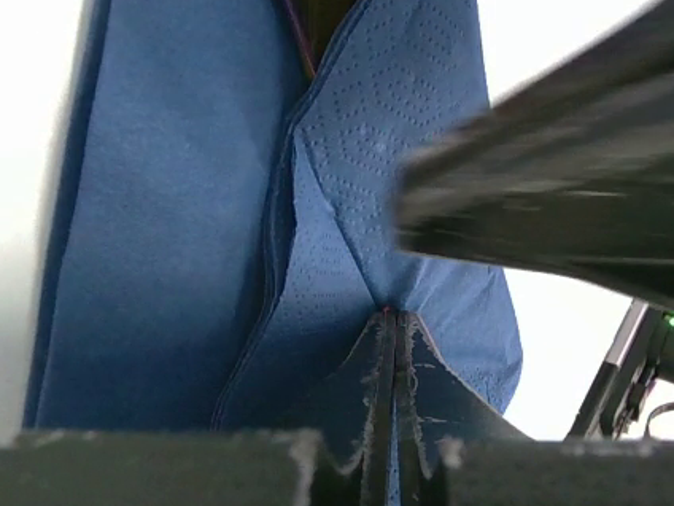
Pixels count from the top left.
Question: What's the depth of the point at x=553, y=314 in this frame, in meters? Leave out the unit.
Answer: 0.270

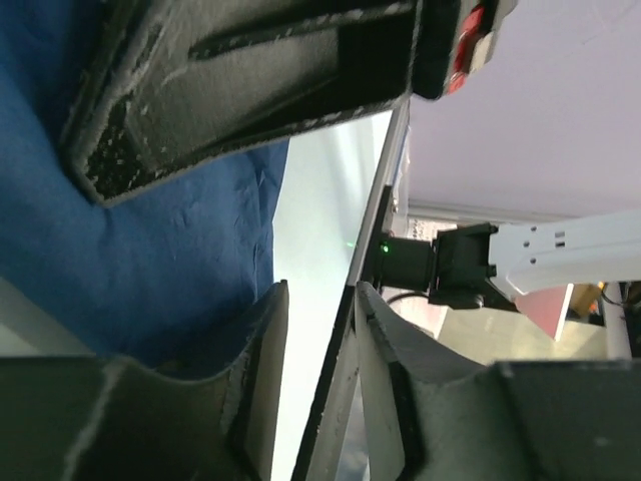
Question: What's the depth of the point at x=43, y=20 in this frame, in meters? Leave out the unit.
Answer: 0.070

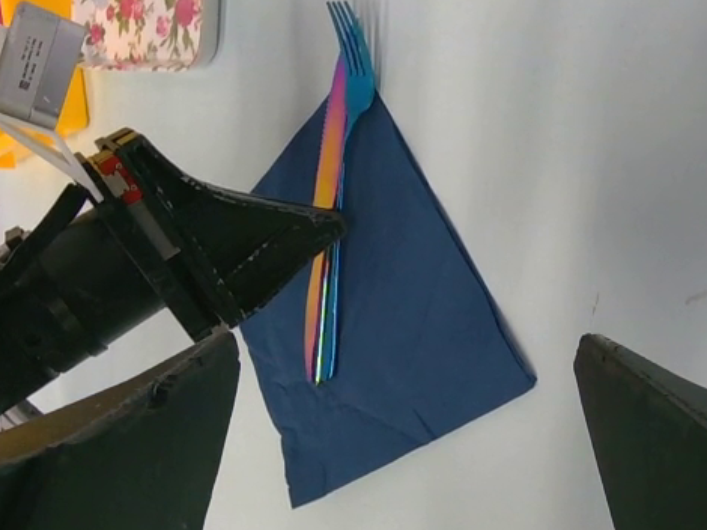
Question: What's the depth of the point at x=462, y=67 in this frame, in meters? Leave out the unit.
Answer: 0.285

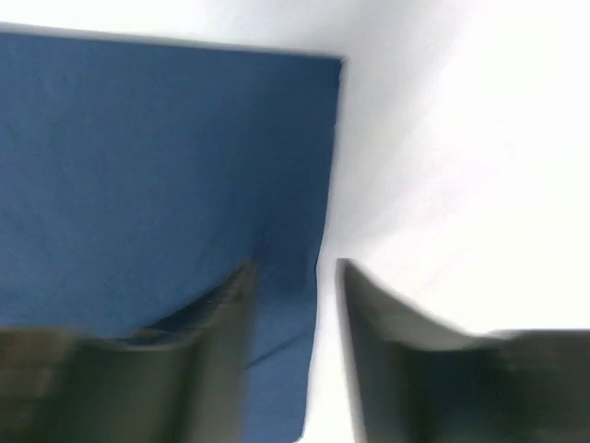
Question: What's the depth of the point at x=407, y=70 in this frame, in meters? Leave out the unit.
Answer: 0.147

